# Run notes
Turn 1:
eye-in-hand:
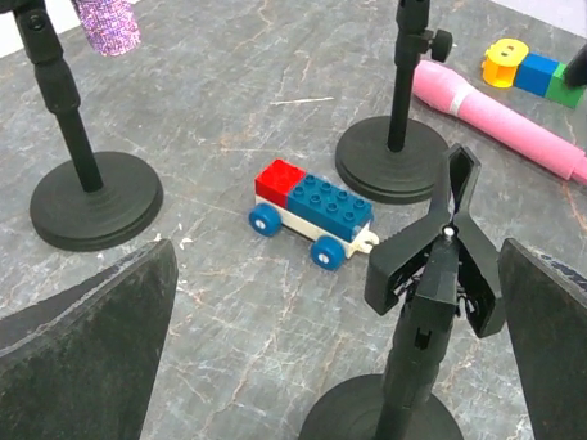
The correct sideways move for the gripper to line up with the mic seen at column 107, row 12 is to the left.
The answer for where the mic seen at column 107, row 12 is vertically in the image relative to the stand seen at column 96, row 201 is up.
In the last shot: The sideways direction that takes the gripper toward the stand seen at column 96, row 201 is left.
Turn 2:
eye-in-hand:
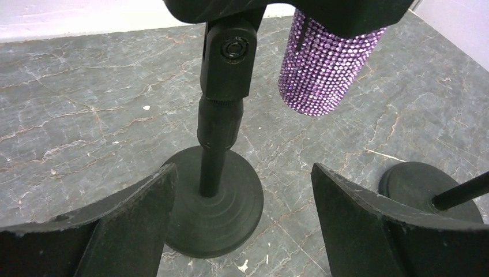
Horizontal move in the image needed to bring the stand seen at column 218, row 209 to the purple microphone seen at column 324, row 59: right.
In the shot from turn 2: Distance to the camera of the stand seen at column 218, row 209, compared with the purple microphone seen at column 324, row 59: farther.
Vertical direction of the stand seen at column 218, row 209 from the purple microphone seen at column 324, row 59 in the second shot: down
